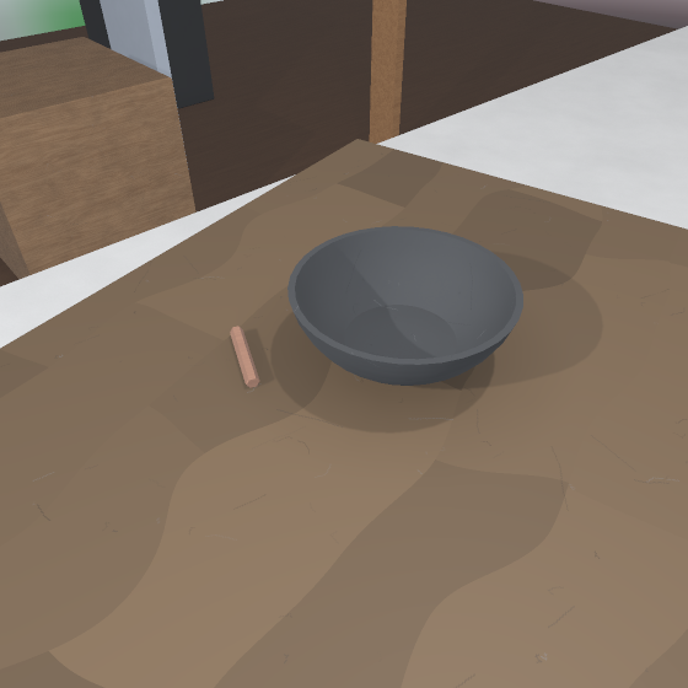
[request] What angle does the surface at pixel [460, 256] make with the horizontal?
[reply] 70°.
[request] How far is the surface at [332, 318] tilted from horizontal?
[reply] 43°.
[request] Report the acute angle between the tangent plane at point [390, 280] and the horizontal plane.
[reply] 47°.
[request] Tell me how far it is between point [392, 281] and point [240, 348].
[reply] 8 cm.
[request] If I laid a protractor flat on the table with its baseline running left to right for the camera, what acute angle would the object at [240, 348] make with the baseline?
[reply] 71°.
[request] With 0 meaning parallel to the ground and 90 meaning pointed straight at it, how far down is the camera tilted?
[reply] 41°.
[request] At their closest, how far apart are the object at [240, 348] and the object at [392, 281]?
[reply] 3 cm.
